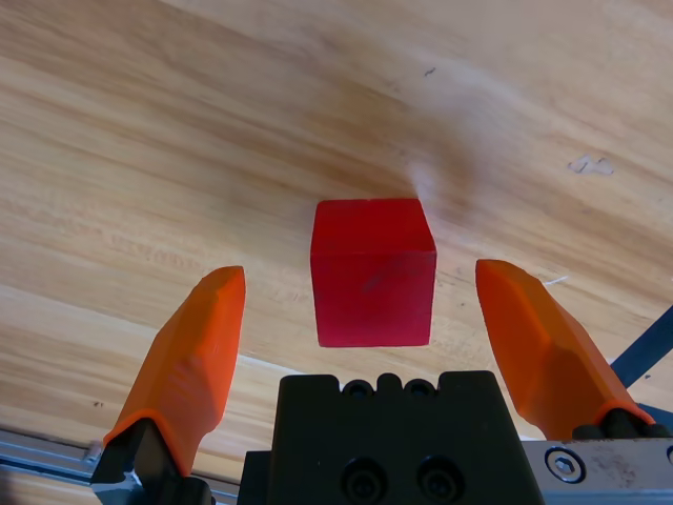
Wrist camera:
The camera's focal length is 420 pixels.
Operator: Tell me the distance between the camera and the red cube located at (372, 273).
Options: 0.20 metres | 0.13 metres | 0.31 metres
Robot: 0.13 metres
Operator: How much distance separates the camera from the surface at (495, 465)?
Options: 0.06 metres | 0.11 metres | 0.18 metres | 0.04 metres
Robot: 0.06 metres
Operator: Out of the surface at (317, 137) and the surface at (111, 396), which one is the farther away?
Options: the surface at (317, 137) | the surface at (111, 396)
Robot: the surface at (111, 396)
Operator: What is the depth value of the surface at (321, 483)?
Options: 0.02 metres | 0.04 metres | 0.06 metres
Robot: 0.06 metres
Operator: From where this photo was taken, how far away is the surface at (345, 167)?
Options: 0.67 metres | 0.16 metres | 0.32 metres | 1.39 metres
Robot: 0.16 metres
